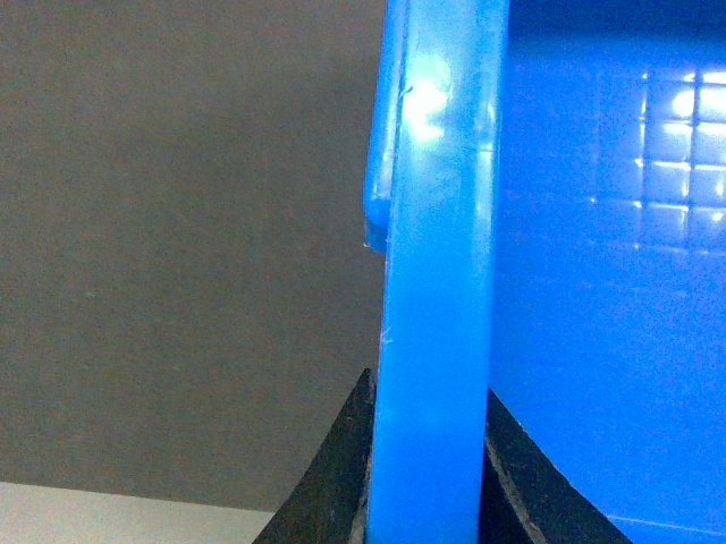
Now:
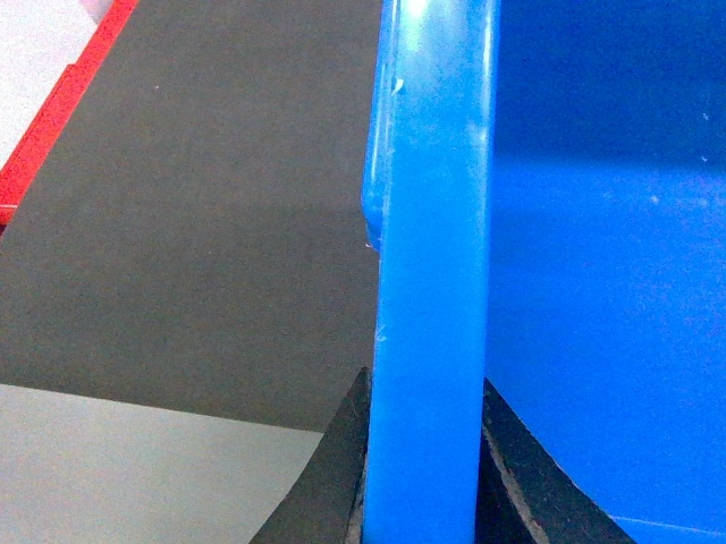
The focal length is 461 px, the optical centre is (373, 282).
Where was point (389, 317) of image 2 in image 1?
moved
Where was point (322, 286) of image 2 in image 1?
[248, 332]
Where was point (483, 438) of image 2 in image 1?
on the gripper
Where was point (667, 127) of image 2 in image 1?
out of view
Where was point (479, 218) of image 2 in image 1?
moved
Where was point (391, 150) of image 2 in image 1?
moved
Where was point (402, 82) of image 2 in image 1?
moved
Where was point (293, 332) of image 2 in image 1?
[213, 400]
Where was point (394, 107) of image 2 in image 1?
moved
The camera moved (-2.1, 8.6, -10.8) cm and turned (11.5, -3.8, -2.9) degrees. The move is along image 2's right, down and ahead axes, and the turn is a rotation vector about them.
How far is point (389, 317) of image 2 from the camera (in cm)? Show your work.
Same point in image 1: it moved, so can't triangulate
Depth ≈ 6.6 cm
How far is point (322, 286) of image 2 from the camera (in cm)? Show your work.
Same point in image 1: (248, 332)
Lens distortion: small
Corrected for the turn = (248, 332) rotated by (-11.5, 3.8, 2.9) degrees = (271, 421)
Parallax in y = 421 − 286 = 135 px
Pixels from centre = 421 − 282 = 139 px
Depth = (focal length × move down − pixels from centre × move ahead) / parallax = (461 × 8.6 − 139 × (-10.8)) / 135 = (3964.6 − (-1501.2)) / 135 = 5465.8 / 135 = 40.5 cm
